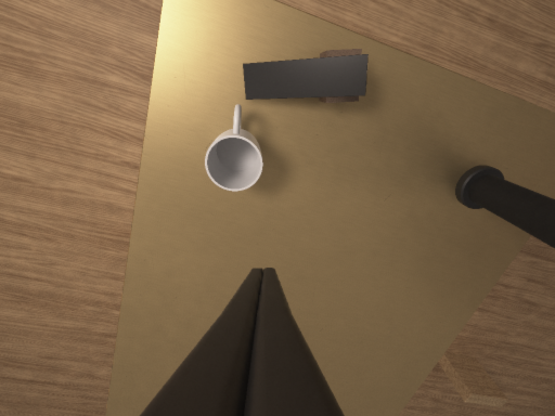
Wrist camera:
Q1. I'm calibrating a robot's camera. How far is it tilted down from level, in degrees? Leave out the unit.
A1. 66

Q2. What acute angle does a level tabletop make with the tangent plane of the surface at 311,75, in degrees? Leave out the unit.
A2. 24

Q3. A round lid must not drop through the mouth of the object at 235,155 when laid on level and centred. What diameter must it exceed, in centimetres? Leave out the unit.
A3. 8

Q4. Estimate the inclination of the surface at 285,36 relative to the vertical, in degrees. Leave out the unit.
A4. 90

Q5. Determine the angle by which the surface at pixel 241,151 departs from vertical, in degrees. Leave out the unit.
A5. 90

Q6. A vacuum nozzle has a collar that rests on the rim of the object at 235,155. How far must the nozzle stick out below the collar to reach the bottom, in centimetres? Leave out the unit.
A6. 9

